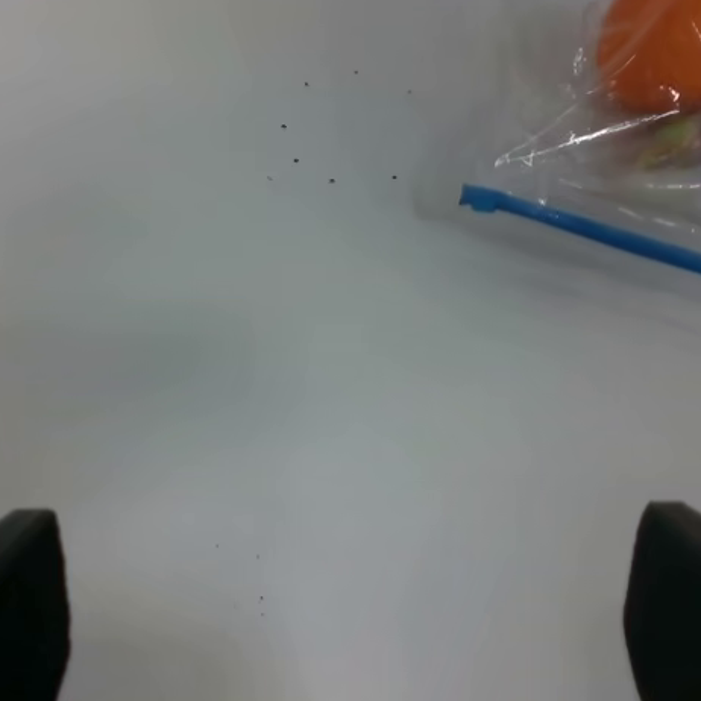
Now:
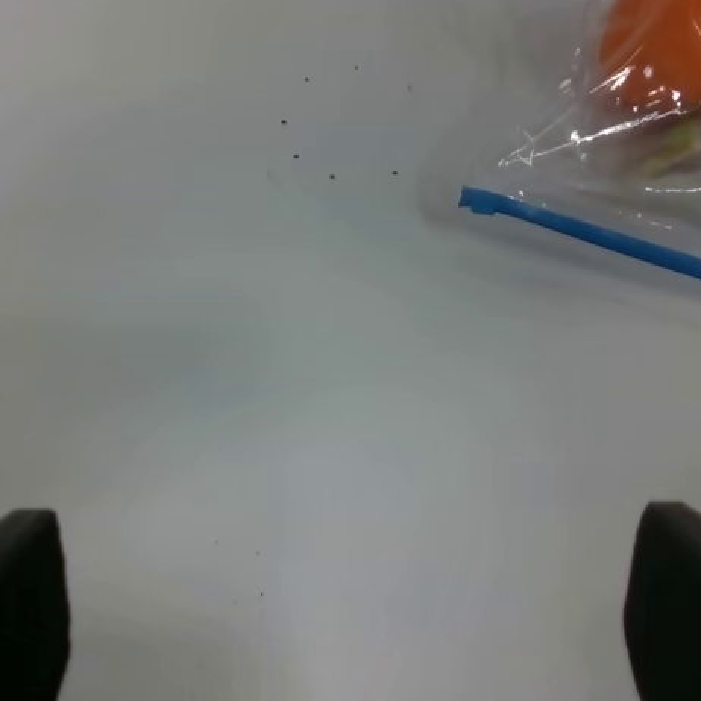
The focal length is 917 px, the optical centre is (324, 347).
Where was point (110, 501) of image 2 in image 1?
[108, 504]
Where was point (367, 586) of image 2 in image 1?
[367, 588]
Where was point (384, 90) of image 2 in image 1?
[383, 92]
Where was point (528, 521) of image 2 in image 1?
[529, 521]
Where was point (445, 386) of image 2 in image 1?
[444, 387]
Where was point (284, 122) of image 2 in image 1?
[283, 126]
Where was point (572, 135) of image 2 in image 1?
[571, 135]
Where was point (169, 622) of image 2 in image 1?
[167, 625]
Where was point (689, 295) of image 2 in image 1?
[690, 293]
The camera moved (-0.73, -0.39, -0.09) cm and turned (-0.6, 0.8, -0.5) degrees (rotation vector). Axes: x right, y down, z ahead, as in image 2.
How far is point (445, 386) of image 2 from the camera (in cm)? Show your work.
In image 1: (444, 387)
Lens distortion: small
Corrected for the turn = (444, 387) rotated by (0.6, -0.8, 0.5) degrees = (431, 378)
Parallax in x = 431 − 445 = -14 px
Pixels from centre = 431 − 324 = 107 px
Depth = (focal length × move right − pixels from centre × move ahead) ÷ parallax = (917 × (-0.73) − 107 × (-0.09)) ÷ (-14) = (-669.41 − (-9.63)) ÷ (-14) = -659.78 ÷ (-14) = 47.1 cm
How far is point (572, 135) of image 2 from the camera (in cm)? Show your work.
In image 1: (571, 135)
Lens distortion: small
Corrected for the turn = (571, 135) rotated by (0.6, -0.8, 0.5) degrees = (560, 128)
Parallax in x = 560 − 572 = -12 px
Pixels from centre = 560 − 324 = 236 px
Depth = (focal length × move right − pixels from centre × move ahead) ÷ parallax = (917 × (-0.73) − 236 × (-0.09)) ÷ (-12) = (-669.41 − (-21.24)) ÷ (-12) = -648.17 ÷ (-12) = 54.0 cm
